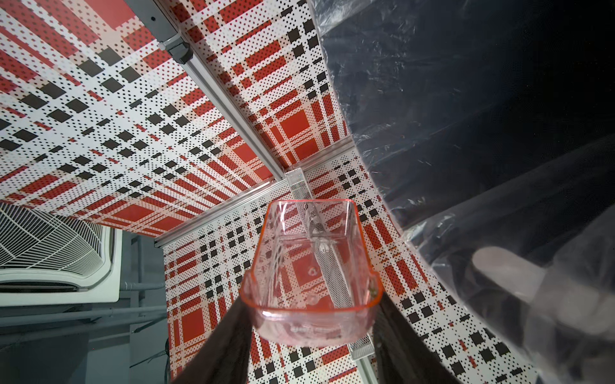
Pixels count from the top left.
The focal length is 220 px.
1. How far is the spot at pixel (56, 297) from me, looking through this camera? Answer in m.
About 1.359 metres from the camera.
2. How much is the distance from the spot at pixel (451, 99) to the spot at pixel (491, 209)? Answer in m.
About 0.096 metres apart.
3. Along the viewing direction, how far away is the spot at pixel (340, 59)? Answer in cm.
Approximately 18.4 centimetres.
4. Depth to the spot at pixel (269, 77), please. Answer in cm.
The camera is 46.4 centimetres from the spot at pixel (269, 77).
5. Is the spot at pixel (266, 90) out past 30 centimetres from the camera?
Yes
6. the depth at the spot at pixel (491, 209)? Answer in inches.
5.9 inches.
